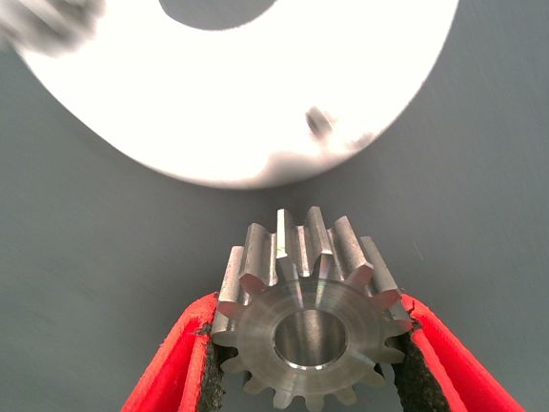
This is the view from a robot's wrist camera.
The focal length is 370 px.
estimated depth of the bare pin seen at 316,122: 11.9 cm
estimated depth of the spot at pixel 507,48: 12.2 cm
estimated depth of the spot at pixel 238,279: 7.4 cm
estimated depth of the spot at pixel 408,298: 8.5 cm
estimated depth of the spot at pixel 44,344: 14.8 cm
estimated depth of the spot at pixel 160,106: 11.5 cm
